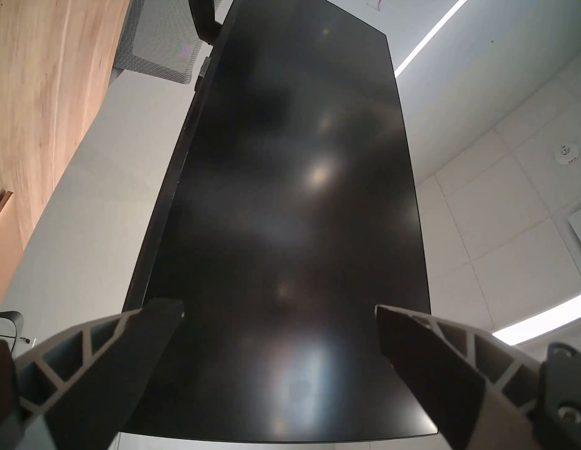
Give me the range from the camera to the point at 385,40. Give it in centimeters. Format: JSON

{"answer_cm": 68.3}

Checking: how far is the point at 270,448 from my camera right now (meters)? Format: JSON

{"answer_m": 2.232}

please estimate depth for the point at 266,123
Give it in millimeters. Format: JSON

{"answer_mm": 387}

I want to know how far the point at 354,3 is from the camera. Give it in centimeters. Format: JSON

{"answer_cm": 161.2}

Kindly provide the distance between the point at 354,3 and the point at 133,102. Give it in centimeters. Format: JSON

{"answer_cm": 165.2}

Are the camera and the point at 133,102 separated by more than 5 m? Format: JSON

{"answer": false}

